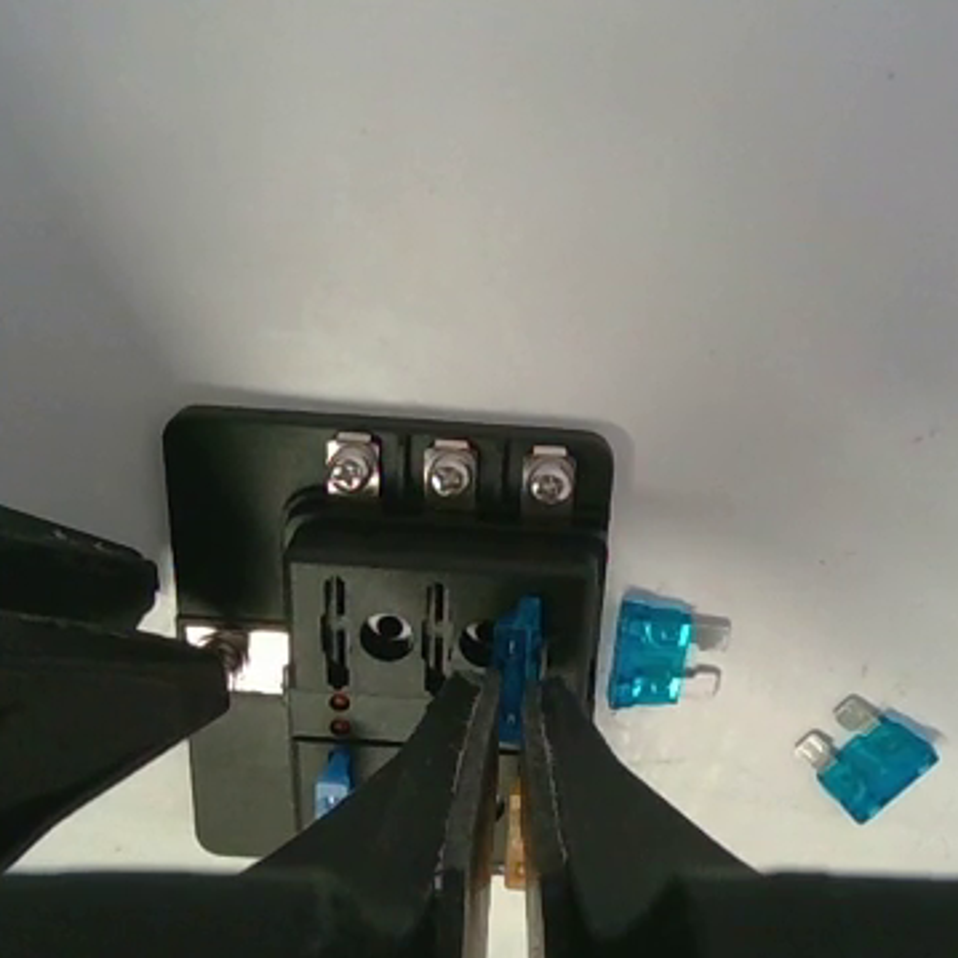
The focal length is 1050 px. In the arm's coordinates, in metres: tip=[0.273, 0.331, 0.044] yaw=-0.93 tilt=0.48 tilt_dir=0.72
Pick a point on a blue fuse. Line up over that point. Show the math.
Blue fuse: pixel (873, 769)
Spot straight below the gripper: (502, 615)
Error right in the picture ≈ 0.062 m
Error up in the picture ≈ -0.027 m
Picture right, in the arm's axes = (cos(yaw), sin(yaw)) = (cos(-0.93), sin(-0.93)) = (0.598, -0.802)
Picture up, in the arm's axes = (-sin(yaw), cos(yaw)) = (0.802, 0.598)
Move = error right * picture right + error up * picture up = 0.062 * (0.598, -0.802) + (-0.027) * (0.802, 0.598) = (0.015, -0.066) m
New position = tip + move = (0.273, 0.331) + (0.015, -0.066) = (0.288, 0.265) m
Length of the move = sqrt(0.015^2 + (-0.066)^2) = 0.068 m
Already lined up (within 0.02 m)? 0.068 >= 0.02, so no
